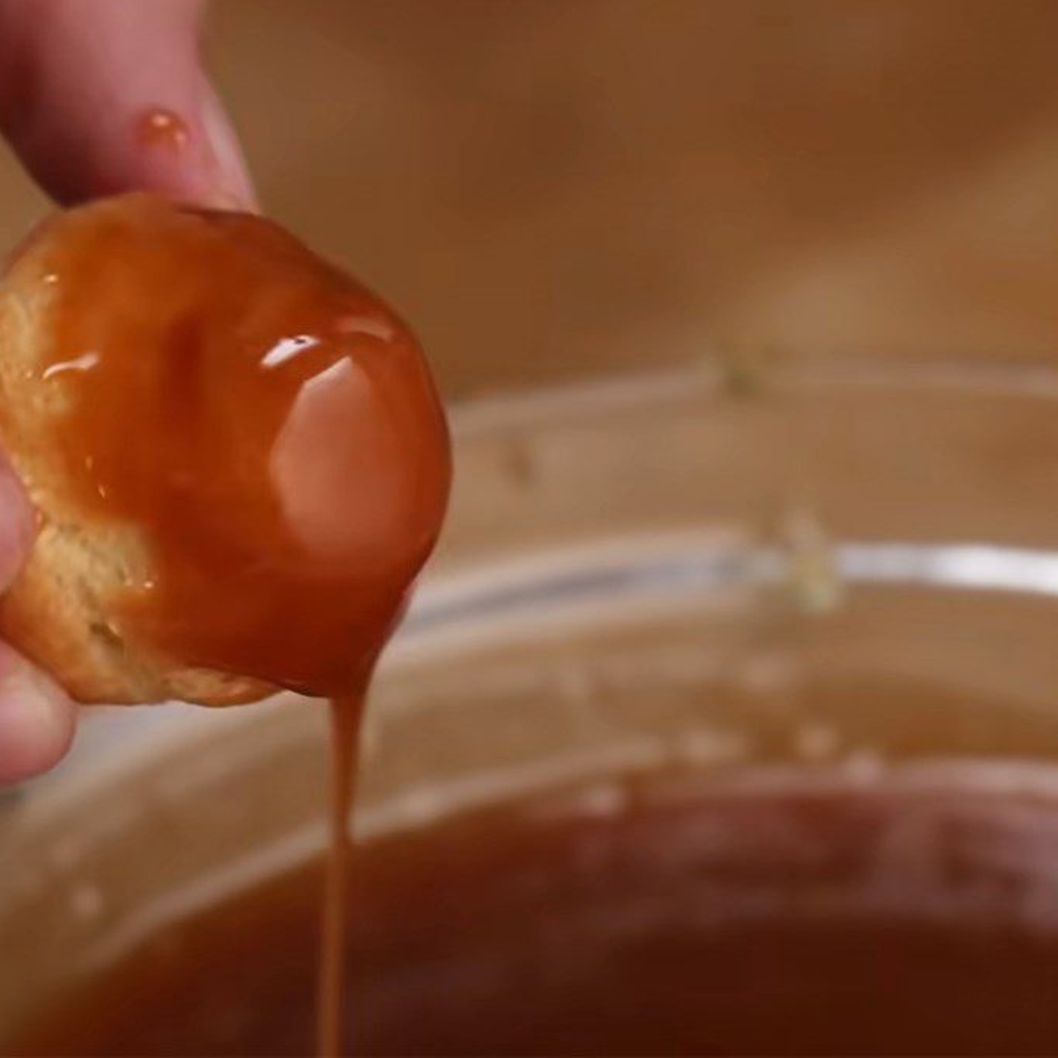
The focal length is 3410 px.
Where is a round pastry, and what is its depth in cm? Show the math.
Pixel: (201, 455)
Endpoints: (61, 217), (337, 689)
Apparent size = sqrt((337 - 61)^2 + (689 - 217)^2) = 547 px
Actual size ≈ 4.0 cm
Depth = focal length * actual size / apparent size = 3410 * 4.0 / 547 = 24.9 cm
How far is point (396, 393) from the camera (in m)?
0.247
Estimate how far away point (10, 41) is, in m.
0.307
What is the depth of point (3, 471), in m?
0.246
